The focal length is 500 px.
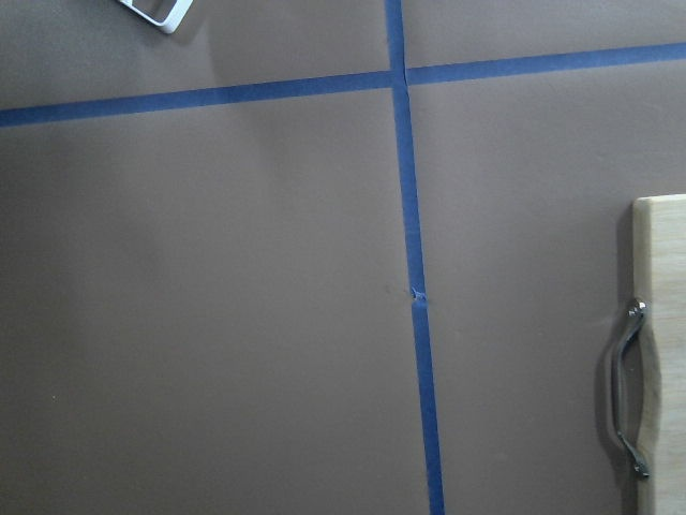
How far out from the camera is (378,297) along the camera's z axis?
31.1 centimetres

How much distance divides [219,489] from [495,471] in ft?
0.590

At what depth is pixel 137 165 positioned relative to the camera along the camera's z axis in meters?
0.298

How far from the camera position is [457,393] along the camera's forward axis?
12.54 inches

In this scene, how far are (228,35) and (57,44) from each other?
0.100 m

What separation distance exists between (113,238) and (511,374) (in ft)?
0.860

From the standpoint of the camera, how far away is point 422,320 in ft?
1.026

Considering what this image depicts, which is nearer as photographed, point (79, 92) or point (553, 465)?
point (79, 92)

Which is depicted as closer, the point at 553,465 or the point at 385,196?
the point at 385,196

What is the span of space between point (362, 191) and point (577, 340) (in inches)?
6.52

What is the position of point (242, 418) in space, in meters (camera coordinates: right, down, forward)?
(-0.064, 0.101, 0.317)

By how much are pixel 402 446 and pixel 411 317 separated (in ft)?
0.280

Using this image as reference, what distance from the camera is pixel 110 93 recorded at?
0.293 m

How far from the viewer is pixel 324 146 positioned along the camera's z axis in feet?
0.983

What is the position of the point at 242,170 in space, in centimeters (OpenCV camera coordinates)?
(-6.1, -5.4, 30.0)

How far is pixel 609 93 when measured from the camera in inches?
11.81

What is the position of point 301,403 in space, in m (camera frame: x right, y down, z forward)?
(-0.027, 0.091, 0.317)

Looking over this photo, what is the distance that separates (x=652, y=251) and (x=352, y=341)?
18.8cm

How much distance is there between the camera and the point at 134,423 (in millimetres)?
315

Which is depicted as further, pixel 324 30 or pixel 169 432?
pixel 169 432

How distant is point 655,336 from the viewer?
11.86 inches
